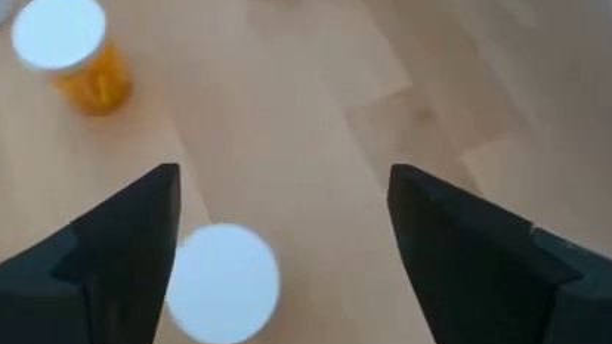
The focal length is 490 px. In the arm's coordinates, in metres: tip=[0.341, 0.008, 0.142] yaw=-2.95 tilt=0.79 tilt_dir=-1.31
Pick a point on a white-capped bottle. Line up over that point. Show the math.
White-capped bottle: pixel (221, 284)
Going straight down, the gripper lands at: (285, 275)
Offset right in the image ≈ -0.025 m
Offset up in the image ≈ -0.010 m
Image right, in the arm's axes = (cos(yaw), sin(yaw)) = (cos(-2.95), sin(-2.95)) = (-0.982, -0.190)
Image up, in the arm's axes = (-sin(yaw), cos(yaw)) = (0.190, -0.982)
Move = offset right × image right + offset up × image up = -0.025 × (-0.982, -0.190) + (-0.010) × (0.190, -0.982) = (0.023, 0.015) m
Target = tip + move = (0.341, 0.008) + (0.023, 0.015) = (0.364, 0.023) m
Distance to move = √(0.023² + 0.015²) = 0.027 m
Lined up to begin with (within 0.02 m)? 0.027 ≥ 0.02, so no
